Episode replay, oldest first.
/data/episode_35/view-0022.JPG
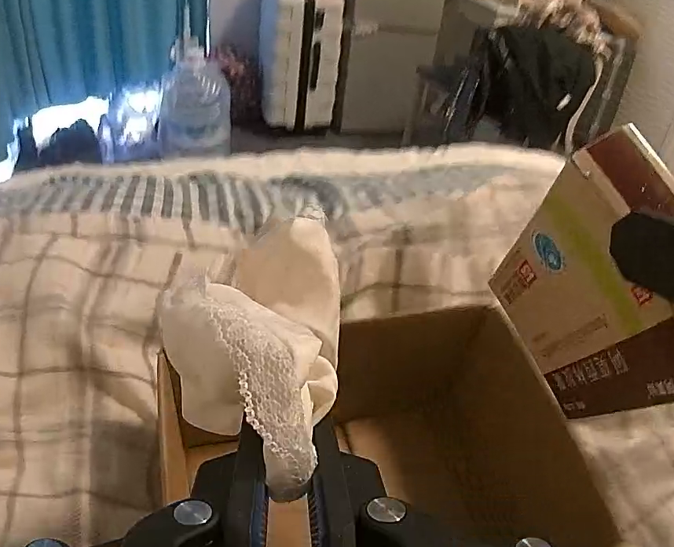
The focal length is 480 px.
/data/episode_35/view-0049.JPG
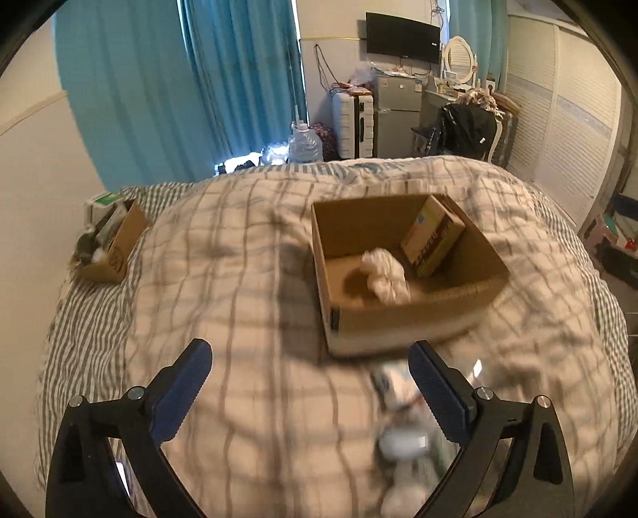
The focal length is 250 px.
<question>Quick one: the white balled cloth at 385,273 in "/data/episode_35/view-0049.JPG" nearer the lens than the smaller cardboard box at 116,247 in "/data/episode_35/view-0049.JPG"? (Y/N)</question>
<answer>Y</answer>
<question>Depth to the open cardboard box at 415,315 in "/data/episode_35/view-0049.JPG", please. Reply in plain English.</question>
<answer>That's 22.0 centimeters.</answer>
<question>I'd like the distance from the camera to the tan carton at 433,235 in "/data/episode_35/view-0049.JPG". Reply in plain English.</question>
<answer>32.6 centimeters.</answer>
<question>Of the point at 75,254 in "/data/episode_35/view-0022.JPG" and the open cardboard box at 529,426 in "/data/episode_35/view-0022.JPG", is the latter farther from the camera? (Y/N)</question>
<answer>N</answer>
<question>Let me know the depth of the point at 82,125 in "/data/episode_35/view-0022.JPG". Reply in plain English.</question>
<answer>Somewhere near 182.8 centimeters.</answer>
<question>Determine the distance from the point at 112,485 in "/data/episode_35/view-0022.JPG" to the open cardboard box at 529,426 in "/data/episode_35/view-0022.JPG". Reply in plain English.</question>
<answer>Estimated: 26.1 centimeters.</answer>
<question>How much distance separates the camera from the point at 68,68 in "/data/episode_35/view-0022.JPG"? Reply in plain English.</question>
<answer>179.1 centimeters, roughly.</answer>
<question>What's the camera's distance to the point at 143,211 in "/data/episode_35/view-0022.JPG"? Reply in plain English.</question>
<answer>The camera is 39.7 centimeters from the point at 143,211 in "/data/episode_35/view-0022.JPG".</answer>
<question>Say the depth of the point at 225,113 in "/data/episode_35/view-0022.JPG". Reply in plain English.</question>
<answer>166.0 centimeters, roughly.</answer>
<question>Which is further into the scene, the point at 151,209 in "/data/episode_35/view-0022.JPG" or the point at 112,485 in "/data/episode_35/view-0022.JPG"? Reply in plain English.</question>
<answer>It's the point at 151,209 in "/data/episode_35/view-0022.JPG".</answer>
